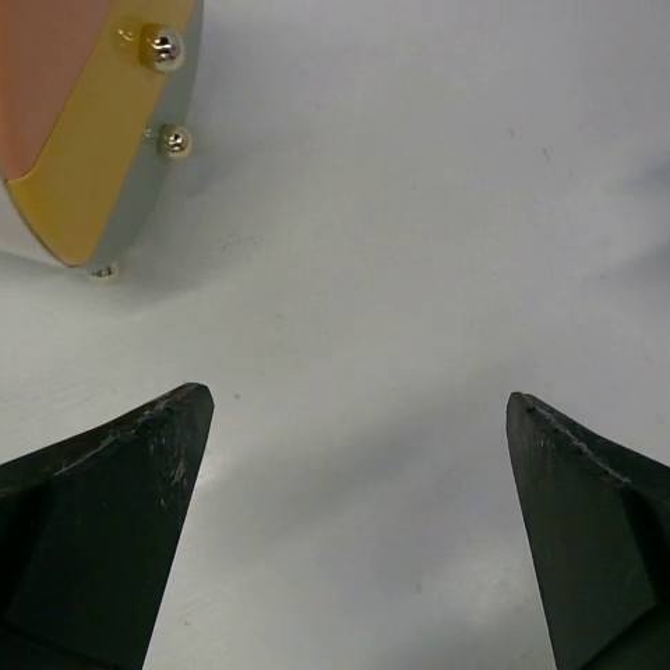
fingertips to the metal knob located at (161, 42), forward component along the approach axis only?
0.196 m
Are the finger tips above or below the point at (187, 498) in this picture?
above
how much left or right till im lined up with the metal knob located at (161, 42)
0.100 m to the left
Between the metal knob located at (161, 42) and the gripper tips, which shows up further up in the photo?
the metal knob located at (161, 42)
